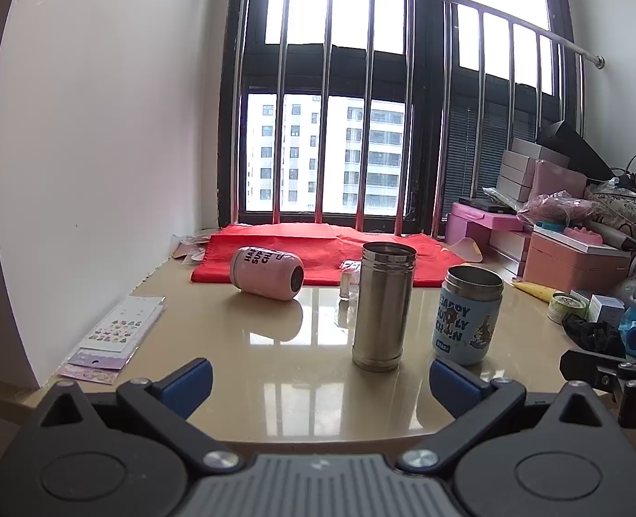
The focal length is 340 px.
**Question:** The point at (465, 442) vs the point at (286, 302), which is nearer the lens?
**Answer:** the point at (465, 442)

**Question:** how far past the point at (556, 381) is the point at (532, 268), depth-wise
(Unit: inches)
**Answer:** 13.6 in

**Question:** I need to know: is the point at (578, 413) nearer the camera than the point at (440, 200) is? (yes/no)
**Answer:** yes

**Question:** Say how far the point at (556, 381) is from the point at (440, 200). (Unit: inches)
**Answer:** 31.6 in

